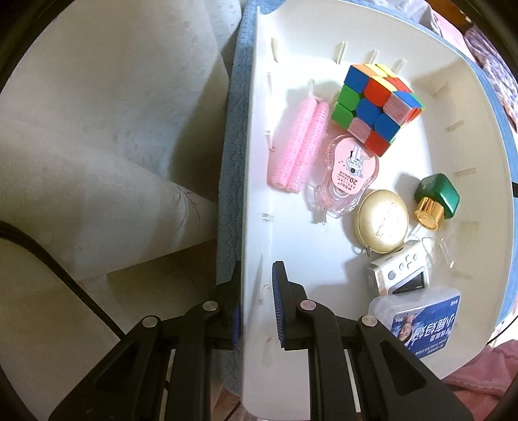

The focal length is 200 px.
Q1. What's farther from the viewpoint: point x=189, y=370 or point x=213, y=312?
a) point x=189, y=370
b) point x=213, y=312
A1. b

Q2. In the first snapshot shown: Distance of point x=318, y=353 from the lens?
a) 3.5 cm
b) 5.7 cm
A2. b

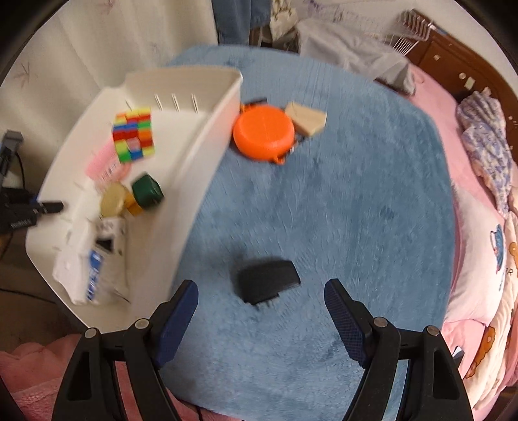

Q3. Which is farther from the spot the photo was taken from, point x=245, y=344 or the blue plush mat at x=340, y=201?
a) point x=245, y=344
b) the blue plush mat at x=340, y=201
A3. b

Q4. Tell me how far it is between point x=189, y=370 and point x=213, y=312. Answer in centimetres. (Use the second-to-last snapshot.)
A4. 3.1 cm

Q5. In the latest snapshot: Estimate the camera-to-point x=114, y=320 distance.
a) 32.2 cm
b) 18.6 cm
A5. b

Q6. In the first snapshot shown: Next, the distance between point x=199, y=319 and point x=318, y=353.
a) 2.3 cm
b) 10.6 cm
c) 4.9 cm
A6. c

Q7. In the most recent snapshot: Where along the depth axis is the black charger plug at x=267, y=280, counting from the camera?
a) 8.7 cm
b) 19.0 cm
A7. b

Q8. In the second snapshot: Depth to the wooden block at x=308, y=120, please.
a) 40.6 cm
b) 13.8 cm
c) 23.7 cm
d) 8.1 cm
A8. c

